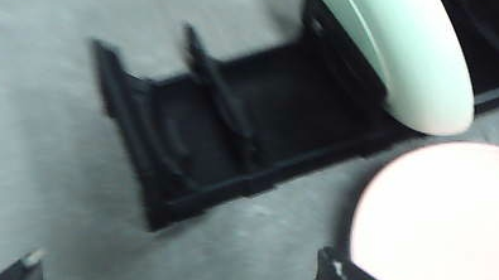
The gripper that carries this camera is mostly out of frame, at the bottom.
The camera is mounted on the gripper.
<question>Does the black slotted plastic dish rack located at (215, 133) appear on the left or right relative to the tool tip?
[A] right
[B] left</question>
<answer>A</answer>
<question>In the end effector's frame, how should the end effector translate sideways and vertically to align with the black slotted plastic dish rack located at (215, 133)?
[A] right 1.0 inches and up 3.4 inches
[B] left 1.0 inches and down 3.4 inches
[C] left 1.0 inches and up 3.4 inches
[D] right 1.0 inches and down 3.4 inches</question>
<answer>D</answer>
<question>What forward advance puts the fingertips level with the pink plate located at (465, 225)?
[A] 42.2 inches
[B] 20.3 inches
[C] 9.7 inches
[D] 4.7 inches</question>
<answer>C</answer>
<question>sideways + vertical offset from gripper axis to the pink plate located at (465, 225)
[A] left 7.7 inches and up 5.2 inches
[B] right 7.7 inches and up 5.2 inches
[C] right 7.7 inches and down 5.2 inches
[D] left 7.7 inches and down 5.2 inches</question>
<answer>C</answer>
